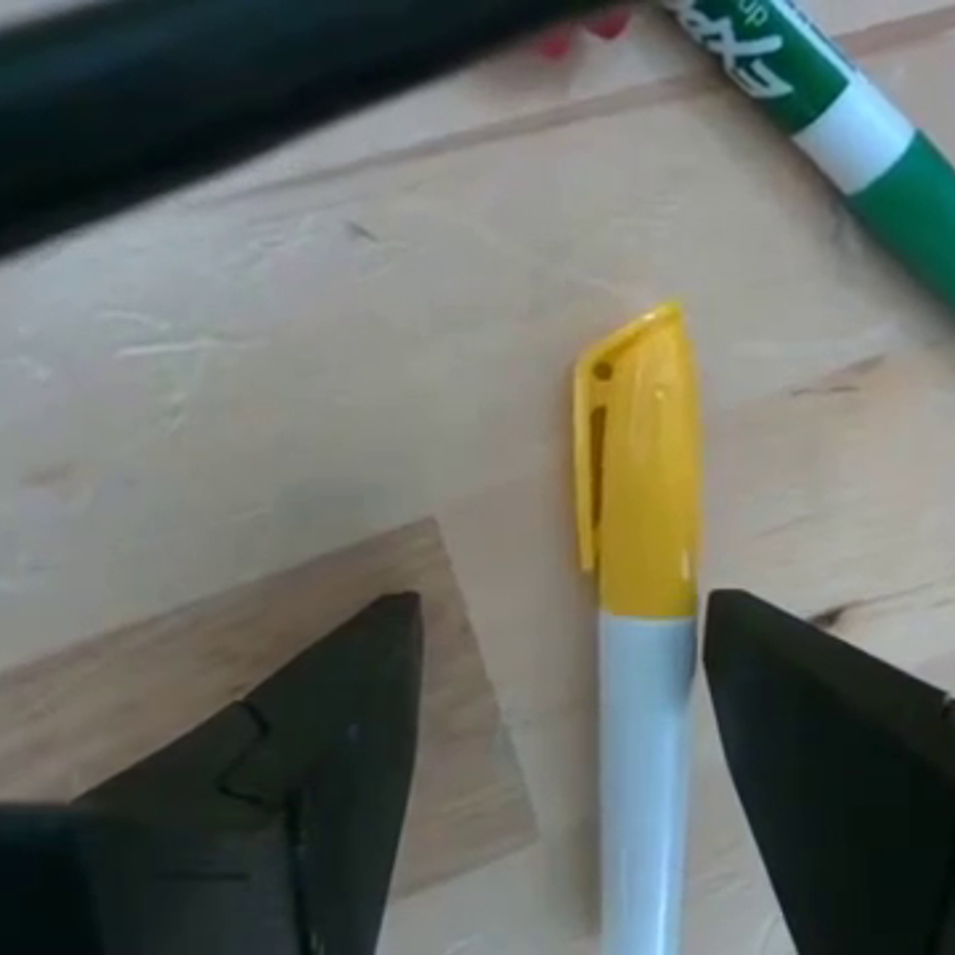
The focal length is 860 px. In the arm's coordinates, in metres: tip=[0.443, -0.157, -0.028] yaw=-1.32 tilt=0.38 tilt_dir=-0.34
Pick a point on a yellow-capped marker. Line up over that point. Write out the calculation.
Yellow-capped marker: at (635, 380)
Going straight down, the gripper lands at: (570, 635)
Error right in the picture ~ -0.002 m
Error up in the picture ~ 0.029 m
Picture right, in the arm's axes = (cos(yaw), sin(yaw)) = (cos(-1.32), sin(-1.32)) = (0.248, -0.969)
Picture up, in the arm's axes = (-sin(yaw), cos(yaw)) = (0.969, 0.248)
Move = error right * picture right + error up * picture up = -0.002 * (0.248, -0.969) + 0.029 * (0.969, 0.248) = (0.028, 0.009) m
Target = tip + move = (0.443, -0.157) + (0.028, 0.009) = (0.471, -0.148) m
Distance to move = sqrt(0.028**2 + 0.009**2) = 0.029 m
Lined up to begin with (within 0.02 m)? 0.029 >= 0.02, so no
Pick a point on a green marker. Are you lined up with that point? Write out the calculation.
Green marker: at (913, 200)
Going straight down, the gripper lands at: (570, 635)
Error right in the picture ~ 0.029 m
Error up in the picture ~ 0.048 m
Picture right, in the arm's axes = (cos(yaw), sin(yaw)) = (cos(-1.32), sin(-1.32)) = (0.248, -0.969)
Picture up, in the arm's axes = (-sin(yaw), cos(yaw)) = (0.969, 0.248)
Move = error right * picture right + error up * picture up = 0.029 * (0.248, -0.969) + 0.048 * (0.969, 0.248) = (0.054, -0.016) m
Target = tip + move = (0.443, -0.157) + (0.054, -0.016) = (0.497, -0.173) m
Distance to move = sqrt(0.054**2 + (-0.016)**2) = 0.056 m
Lined up (within 0.02 m)? 0.056 >= 0.02, so no
